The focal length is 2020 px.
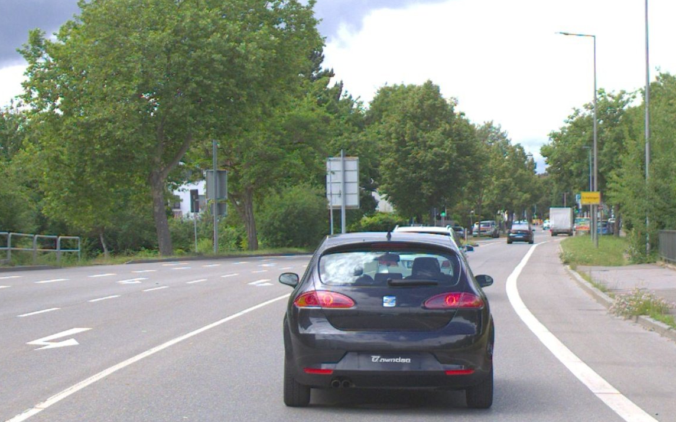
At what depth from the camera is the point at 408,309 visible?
50.9 feet

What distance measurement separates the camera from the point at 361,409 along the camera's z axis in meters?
16.0

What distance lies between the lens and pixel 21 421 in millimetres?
14654

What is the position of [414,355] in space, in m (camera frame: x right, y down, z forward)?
(0.59, 1.10, 15.53)

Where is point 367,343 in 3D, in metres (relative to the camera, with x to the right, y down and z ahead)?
(0.23, 1.02, 15.54)

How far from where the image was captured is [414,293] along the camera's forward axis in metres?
15.5

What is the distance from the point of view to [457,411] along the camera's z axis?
16.0 meters

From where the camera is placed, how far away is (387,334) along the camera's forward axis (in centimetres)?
1554

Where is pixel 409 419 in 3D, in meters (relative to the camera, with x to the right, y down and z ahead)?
(0.54, 1.57, 15.30)

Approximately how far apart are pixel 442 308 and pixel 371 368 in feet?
2.35

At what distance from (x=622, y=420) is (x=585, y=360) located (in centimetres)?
625

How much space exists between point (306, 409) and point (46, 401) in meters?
2.16

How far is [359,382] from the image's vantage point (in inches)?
615

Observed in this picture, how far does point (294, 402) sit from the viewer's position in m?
16.6

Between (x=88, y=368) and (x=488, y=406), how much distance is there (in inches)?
200

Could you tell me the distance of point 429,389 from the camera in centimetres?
1572
